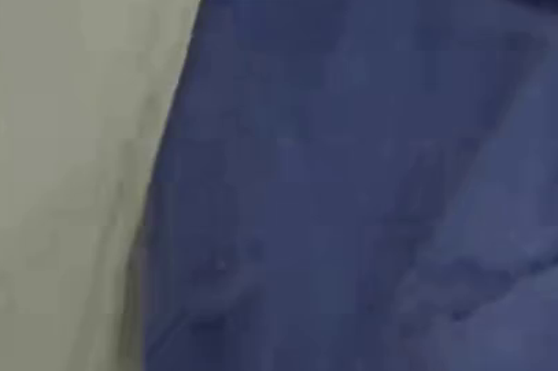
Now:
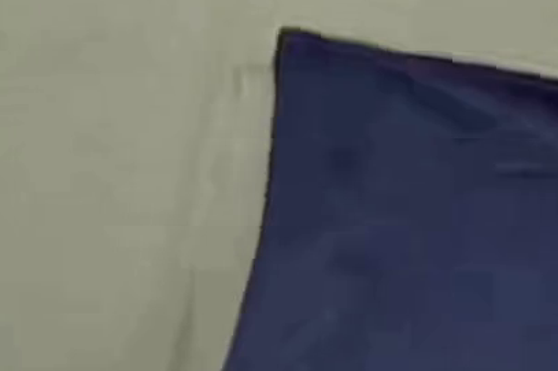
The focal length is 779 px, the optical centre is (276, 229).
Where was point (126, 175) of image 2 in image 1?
out of view
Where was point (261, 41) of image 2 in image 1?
out of view
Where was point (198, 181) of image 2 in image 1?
out of view
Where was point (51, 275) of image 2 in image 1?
out of view
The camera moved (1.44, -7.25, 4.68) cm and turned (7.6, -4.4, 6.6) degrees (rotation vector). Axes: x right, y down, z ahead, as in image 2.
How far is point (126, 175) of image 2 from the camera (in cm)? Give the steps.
Match in image 1: out of view, so can't triangulate
Depth by eye: about 37.1 cm
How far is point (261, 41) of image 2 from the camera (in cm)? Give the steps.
Match in image 1: out of view, so can't triangulate
Depth by eye: about 49.5 cm
